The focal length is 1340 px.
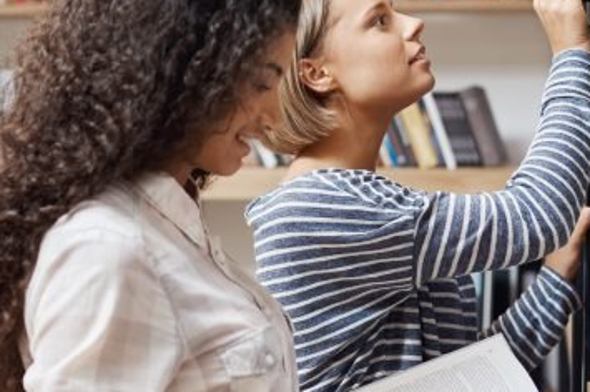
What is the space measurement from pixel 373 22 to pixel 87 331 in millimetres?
727

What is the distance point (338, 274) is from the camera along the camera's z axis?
1521mm

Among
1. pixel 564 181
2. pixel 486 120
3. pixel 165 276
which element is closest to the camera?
pixel 165 276

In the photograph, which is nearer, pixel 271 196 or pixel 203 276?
pixel 203 276

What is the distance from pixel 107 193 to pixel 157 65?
0.12 m

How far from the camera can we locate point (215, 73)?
1189 millimetres

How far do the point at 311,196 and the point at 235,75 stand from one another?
0.35 metres

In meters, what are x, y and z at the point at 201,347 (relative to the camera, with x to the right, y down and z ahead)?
(-0.08, 0.13, 1.19)

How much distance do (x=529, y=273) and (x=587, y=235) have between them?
187 centimetres

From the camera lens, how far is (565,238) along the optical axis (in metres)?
1.52

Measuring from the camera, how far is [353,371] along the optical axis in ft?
5.19

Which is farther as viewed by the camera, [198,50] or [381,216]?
[381,216]

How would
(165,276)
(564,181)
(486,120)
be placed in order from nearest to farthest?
(165,276) < (564,181) < (486,120)

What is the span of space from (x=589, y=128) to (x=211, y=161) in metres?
0.46

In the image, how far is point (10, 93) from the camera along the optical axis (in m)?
1.29

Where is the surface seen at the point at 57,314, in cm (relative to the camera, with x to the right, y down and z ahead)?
(-20, 10, 110)

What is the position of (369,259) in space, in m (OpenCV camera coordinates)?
(0.08, 0.07, 1.50)

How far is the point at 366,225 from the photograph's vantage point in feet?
4.90

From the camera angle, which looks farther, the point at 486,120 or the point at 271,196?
the point at 486,120

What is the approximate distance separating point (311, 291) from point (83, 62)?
0.47 m

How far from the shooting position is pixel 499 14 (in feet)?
12.3

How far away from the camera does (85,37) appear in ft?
3.90

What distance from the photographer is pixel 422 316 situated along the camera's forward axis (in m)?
1.62
